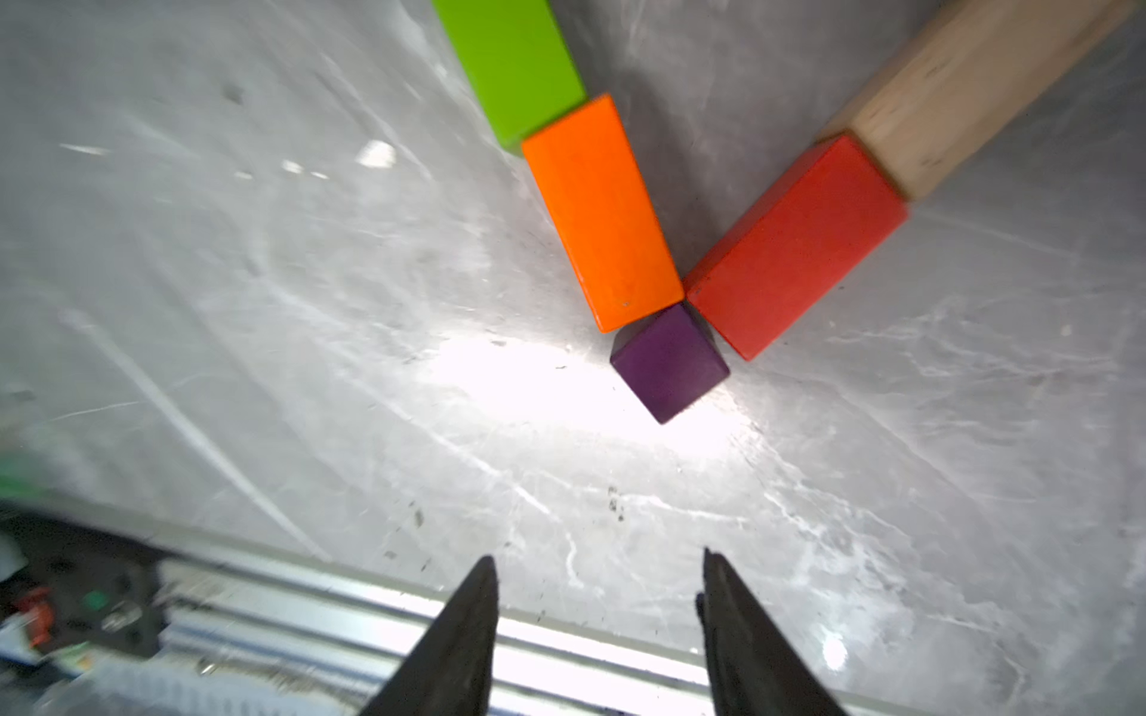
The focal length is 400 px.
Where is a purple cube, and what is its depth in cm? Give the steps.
Pixel: (670, 366)
Endpoints: (632, 390), (705, 335)
Size in pixels = √((705 - 632)² + (390 - 335)²) = 91 px
True size ≈ 2.8 cm
Distance = focal length × true size / size in pixels = 400 × 2.8 / 91 = 12.3 cm
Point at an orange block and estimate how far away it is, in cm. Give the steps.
Pixel: (579, 153)
Endpoints: (558, 234), (647, 196)
Size in pixels = √((647 - 558)² + (234 - 196)²) = 97 px
True size ≈ 2.8 cm
Distance = focal length × true size / size in pixels = 400 × 2.8 / 97 = 11.5 cm
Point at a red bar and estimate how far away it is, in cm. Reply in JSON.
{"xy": [825, 215], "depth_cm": 11.5}
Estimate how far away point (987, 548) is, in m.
0.17
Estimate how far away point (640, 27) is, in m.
0.13
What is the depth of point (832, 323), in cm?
15.0
